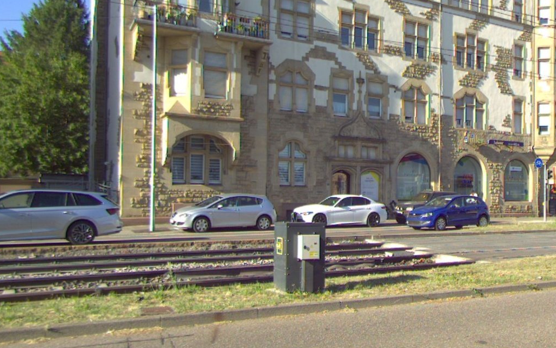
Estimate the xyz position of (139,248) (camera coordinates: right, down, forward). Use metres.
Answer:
(-3.15, 1.67, 13.26)

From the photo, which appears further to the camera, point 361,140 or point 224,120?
point 361,140

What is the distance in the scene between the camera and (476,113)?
3313 centimetres

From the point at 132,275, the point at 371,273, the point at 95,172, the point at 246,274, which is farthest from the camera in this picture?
the point at 95,172

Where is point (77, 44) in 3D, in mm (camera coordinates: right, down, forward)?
(-17497, -11157, 52481)

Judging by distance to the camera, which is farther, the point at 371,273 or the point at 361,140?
the point at 361,140

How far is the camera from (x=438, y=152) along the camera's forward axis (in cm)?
3154

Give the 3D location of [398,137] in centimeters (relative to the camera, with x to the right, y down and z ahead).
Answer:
(698, -207, 3057)

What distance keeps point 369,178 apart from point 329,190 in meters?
2.78

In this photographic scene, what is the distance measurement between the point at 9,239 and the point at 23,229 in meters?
1.34

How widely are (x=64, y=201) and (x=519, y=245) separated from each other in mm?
11925

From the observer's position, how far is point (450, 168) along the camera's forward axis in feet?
105

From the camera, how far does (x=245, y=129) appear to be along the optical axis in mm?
26888

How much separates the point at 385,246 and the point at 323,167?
15420 millimetres

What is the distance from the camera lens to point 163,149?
2475 centimetres

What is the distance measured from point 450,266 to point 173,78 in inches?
752

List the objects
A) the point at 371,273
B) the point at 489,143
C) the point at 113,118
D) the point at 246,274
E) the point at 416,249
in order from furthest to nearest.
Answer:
the point at 489,143, the point at 113,118, the point at 416,249, the point at 246,274, the point at 371,273

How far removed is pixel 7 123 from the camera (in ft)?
148

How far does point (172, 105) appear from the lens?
2483 centimetres

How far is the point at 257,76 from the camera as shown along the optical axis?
89.4 ft

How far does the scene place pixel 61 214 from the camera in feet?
49.8

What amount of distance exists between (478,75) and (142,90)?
2019cm
